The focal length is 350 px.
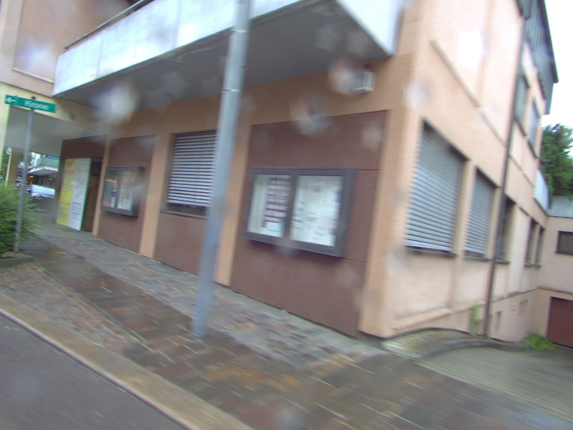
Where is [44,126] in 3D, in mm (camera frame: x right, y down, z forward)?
(-7304, -2573, 11102)

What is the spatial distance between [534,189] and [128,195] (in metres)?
13.7

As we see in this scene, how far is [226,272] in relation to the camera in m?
6.51

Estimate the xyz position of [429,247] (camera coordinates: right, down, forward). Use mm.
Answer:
(2284, 499, 5536)

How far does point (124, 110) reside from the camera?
32.4 feet

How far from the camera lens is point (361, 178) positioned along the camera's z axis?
192 inches

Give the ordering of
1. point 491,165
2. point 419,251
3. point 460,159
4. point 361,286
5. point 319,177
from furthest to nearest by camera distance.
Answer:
point 491,165 > point 460,159 > point 319,177 > point 419,251 > point 361,286

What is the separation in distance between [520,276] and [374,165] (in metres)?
10.9

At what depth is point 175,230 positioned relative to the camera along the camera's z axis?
7.89m

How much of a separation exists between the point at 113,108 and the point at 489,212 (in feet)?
33.0

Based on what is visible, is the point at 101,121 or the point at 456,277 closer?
the point at 456,277

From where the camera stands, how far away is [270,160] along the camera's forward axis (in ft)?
20.1

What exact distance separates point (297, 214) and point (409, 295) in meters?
2.06

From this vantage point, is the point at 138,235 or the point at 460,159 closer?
the point at 460,159

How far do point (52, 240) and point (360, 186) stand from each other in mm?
8090

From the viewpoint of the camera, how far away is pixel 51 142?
1443 cm

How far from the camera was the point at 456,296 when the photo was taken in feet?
21.5

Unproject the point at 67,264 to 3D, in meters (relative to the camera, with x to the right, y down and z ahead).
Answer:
(-4.06, 0.89, 6.75)

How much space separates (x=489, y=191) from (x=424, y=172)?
4222mm

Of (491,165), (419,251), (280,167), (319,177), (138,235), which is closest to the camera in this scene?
(419,251)

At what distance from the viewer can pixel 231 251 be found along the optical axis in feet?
21.4

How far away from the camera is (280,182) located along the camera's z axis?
595 cm

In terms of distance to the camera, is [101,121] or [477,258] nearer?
[477,258]
